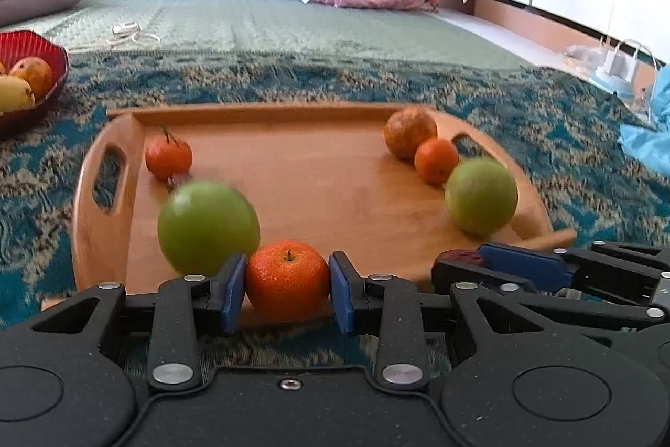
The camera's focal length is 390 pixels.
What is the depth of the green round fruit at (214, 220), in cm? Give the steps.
Real span ≈ 5.4 cm
Opposite edges: (161, 249), (248, 202)
Span in pixels = √((248 - 161)² + (249 - 202)²) = 99 px
Distance from the camera = focal length · real span / span in pixels = 390 · 5.4 / 99 = 21.3 cm
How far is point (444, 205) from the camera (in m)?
0.307
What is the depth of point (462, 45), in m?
0.938
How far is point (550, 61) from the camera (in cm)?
98.6
